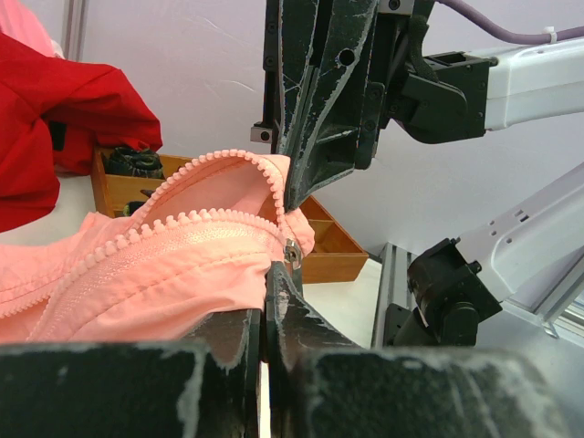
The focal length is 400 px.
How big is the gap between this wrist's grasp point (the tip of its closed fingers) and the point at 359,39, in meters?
0.124

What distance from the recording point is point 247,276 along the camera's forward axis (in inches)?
4.78

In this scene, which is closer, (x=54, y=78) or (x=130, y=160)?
(x=54, y=78)

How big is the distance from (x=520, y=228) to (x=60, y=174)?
0.577 meters

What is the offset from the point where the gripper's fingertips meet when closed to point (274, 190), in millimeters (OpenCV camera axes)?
(2, -31, 14)

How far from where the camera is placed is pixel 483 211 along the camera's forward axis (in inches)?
27.46

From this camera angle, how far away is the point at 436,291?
39.5 cm

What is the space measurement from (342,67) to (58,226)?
0.409m

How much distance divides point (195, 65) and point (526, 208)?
1.945ft

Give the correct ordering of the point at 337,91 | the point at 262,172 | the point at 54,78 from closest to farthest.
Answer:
1. the point at 262,172
2. the point at 337,91
3. the point at 54,78

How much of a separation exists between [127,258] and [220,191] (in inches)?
2.46

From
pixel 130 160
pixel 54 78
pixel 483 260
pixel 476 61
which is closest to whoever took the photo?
pixel 476 61

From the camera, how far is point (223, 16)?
2.243 feet

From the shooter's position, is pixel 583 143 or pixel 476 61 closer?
pixel 476 61

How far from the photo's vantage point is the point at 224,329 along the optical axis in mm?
83

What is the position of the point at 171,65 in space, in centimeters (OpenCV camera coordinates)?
(-23.1, -29.2, 73.6)

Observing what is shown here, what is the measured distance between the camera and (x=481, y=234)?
0.410 m

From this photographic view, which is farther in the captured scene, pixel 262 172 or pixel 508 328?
pixel 508 328

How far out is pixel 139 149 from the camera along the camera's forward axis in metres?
0.565

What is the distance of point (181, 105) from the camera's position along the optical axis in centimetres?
75.9

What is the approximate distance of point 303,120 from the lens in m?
0.185

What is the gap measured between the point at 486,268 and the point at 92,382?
40.5cm

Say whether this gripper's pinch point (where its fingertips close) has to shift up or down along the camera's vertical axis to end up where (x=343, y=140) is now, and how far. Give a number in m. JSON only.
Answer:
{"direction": "up", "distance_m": 0.064}

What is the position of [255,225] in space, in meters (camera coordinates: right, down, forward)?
(-0.013, 0.002, 0.140)

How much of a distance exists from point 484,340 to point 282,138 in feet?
1.755

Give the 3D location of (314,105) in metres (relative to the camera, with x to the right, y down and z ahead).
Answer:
(0.010, -0.054, 0.189)

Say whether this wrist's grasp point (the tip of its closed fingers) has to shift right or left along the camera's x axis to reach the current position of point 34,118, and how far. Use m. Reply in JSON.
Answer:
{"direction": "left", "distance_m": 0.264}
